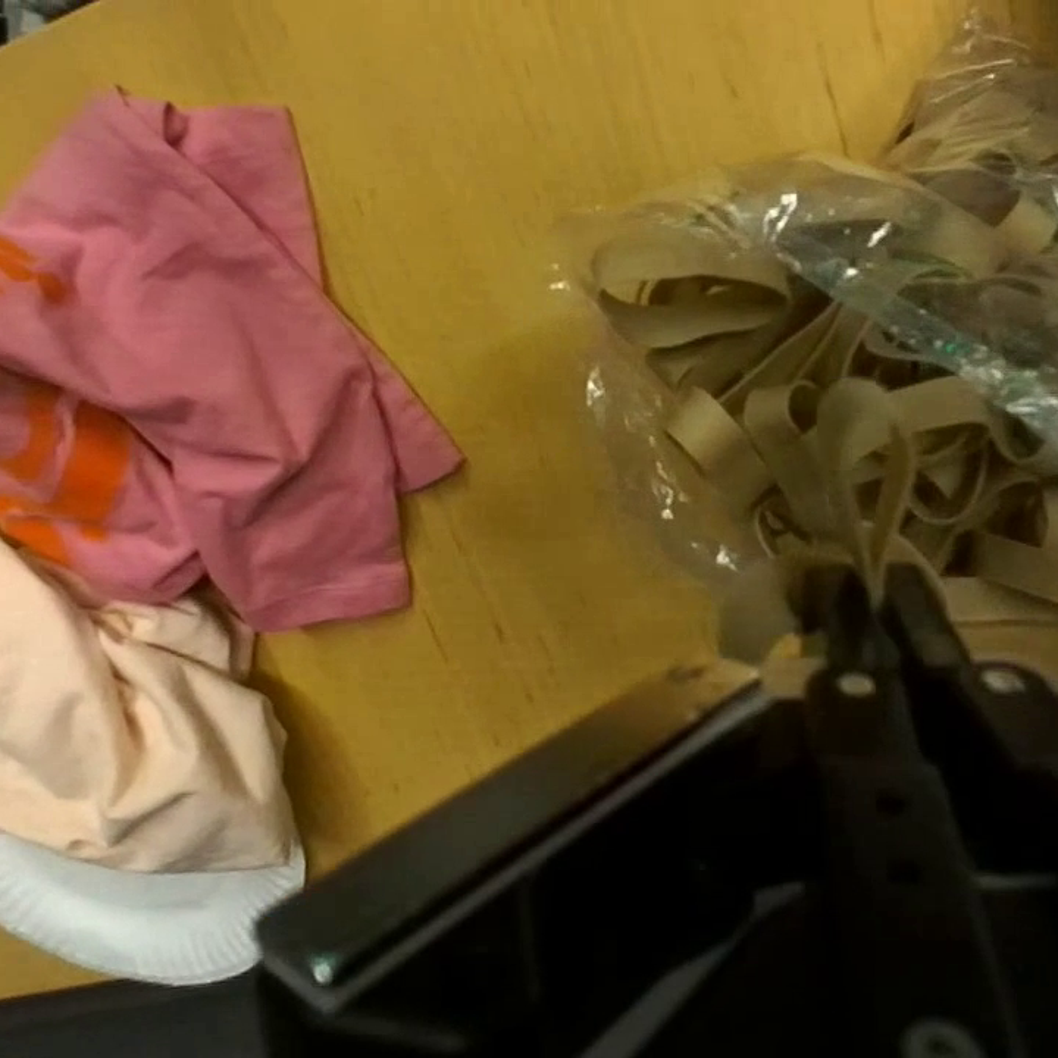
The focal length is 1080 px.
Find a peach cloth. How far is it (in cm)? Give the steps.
Pixel: (71, 710)
Opposite edges: (13, 833), (106, 606)
Size in pixels = sqrt((106 - 13)^2 + (833 - 606)^2) = 245 px
Physical size: about 10.5 cm
Distance = focal length * physical size / size in pixels = 1080 * 10.5 / 245 = 46.3 cm
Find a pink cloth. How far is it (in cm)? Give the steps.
Pixel: (194, 431)
Opposite edges: (51, 146), (295, 627)
Size in pixels = sqrt((295 - 51)^2 + (627 - 146)^2) = 539 px
Physical size: about 20.9 cm
Distance = focal length * physical size / size in pixels = 1080 * 20.9 / 539 = 41.9 cm
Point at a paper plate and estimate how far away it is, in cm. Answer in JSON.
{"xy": [149, 927], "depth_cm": 60.2}
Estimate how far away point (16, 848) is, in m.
0.587
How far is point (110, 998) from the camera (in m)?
0.651
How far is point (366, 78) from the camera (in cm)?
39.5
